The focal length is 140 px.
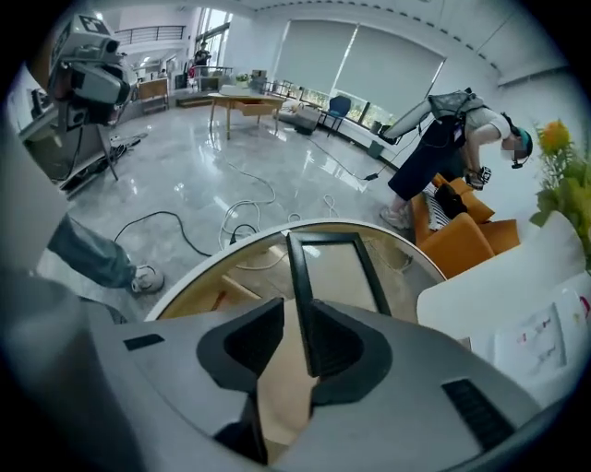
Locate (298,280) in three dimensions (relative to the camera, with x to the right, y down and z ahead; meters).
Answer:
(0.001, 0.053, 0.143)

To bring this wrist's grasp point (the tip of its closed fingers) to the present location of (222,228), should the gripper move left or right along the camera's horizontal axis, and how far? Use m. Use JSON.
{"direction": "left", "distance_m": 0.377}

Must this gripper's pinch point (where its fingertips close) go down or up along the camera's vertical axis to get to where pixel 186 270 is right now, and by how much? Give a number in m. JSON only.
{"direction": "down", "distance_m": 0.120}

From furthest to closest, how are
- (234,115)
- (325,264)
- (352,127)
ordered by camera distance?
1. (352,127)
2. (234,115)
3. (325,264)

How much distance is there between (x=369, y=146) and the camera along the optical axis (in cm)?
241.1

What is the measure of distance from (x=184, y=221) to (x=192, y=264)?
0.258 metres

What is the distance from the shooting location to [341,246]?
16.4 cm

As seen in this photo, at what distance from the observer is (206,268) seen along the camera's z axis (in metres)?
0.129

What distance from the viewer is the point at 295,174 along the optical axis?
1.135 meters

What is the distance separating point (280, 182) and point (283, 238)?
0.911m

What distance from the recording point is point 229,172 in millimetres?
945

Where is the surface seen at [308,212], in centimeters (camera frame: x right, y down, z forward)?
(7.5, -11.6, 89.5)

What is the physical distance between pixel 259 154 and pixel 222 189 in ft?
2.039

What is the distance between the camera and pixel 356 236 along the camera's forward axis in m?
0.177

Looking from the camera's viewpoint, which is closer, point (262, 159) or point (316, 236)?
point (316, 236)

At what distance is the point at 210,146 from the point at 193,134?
0.522 metres

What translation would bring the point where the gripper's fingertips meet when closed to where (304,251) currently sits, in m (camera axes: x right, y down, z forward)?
(0.015, -0.029, 0.051)

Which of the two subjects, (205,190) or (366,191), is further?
(366,191)

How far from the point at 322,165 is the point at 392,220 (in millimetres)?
891

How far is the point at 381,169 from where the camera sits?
2065 millimetres

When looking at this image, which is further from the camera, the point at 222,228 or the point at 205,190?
the point at 205,190

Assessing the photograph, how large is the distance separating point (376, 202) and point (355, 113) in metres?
2.486

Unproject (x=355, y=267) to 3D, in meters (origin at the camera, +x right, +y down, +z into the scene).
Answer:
(0.067, 0.043, 0.153)

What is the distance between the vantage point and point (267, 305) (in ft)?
0.284

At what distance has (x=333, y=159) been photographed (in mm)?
1608

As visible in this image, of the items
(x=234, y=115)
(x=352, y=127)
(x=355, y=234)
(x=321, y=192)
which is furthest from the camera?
(x=352, y=127)

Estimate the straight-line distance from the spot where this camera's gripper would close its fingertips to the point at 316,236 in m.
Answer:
0.082
